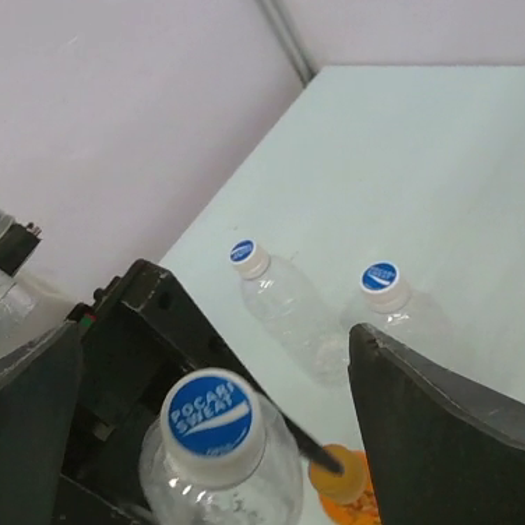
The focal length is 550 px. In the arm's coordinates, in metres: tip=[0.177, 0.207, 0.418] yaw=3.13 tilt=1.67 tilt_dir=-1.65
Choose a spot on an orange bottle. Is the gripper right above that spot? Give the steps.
Orange bottle: at (348, 501)
Where the gripper would land: (252, 374)
Offset right in the picture ≈ -0.075 m, ignoring height (the point only appears right of the landing spot because of the viewpoint)
Offset up in the picture ≈ 0.078 m, ignoring height (the point only appears below the landing spot because of the viewpoint)
Picture right, in the arm's axes = (cos(yaw), sin(yaw)) = (cos(3.13), sin(3.13)) = (-1.000, 0.012)
Picture up, in the arm's axes = (-sin(yaw), cos(yaw)) = (-0.012, -1.000)
Move = offset right × picture right + offset up × picture up = -0.075 × (-1.000, 0.012) + 0.078 × (-0.012, -1.000) = (0.074, -0.079) m
Goal = tip + move = (0.177, 0.207) + (0.074, -0.079) = (0.251, 0.128) m
Length of the move = √(0.074² + (-0.079)²) = 0.108 m
Lined up (within 0.02 m)? 0.108 ≥ 0.02, so no
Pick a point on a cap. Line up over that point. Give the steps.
Cap: at (212, 423)
Where the gripper would land: (252, 374)
Offset right in the picture ≈ -0.014 m
Offset up in the picture ≈ -0.012 m
Picture right, in the arm's axes = (cos(yaw), sin(yaw)) = (cos(3.13), sin(3.13)) = (-1.000, 0.012)
Picture up, in the arm's axes = (-sin(yaw), cos(yaw)) = (-0.012, -1.000)
Move = offset right × picture right + offset up × picture up = -0.014 × (-1.000, 0.012) + (-0.012) × (-0.012, -1.000) = (0.014, 0.012) m
Goal = tip + move = (0.177, 0.207) + (0.014, 0.012) = (0.191, 0.219) m
Length of the move = √(0.014² + 0.012²) = 0.018 m
Already lined up (within 0.02 m)? 0.018 < 0.02, so yes
